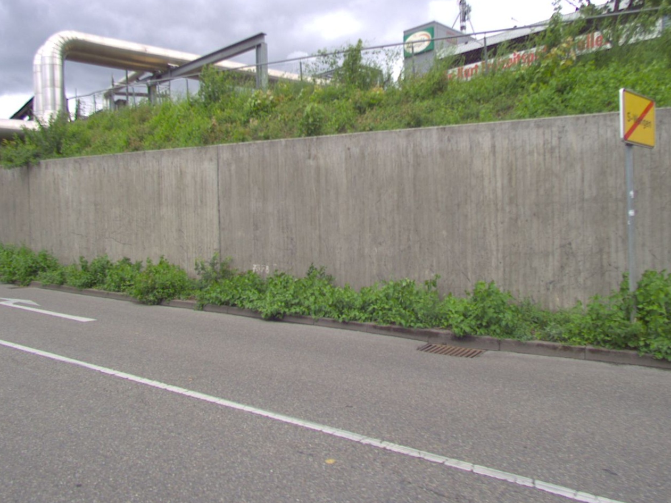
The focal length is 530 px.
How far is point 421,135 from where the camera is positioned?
29.0 ft

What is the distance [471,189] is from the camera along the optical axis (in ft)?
27.7

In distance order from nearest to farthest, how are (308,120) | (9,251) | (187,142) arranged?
1. (308,120)
2. (187,142)
3. (9,251)

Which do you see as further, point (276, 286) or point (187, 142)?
point (187, 142)

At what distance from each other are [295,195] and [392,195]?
87.8 inches

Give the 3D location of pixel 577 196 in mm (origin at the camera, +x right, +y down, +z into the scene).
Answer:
(3437, -765, 7537)

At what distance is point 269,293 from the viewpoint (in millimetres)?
9850

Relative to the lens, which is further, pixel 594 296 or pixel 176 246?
pixel 176 246

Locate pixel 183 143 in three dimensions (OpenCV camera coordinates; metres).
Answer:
(-3.93, -2.70, 13.54)

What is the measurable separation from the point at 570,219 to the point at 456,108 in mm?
3698

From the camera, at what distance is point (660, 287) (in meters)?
6.26

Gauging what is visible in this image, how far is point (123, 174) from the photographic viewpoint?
46.1 feet

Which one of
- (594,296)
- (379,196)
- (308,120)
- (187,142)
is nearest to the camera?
(594,296)

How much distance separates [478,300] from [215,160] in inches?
268

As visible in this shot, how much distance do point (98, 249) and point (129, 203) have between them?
83.1 inches

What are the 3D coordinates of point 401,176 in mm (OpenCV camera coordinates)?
(1147, -1272, 9148)

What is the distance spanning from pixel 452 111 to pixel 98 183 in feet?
33.6

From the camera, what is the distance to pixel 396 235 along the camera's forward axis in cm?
930

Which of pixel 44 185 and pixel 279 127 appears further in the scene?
pixel 44 185

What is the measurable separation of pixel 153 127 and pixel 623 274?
14484 mm

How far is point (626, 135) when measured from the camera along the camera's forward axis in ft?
23.4

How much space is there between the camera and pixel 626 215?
719 centimetres

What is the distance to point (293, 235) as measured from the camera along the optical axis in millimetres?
10637
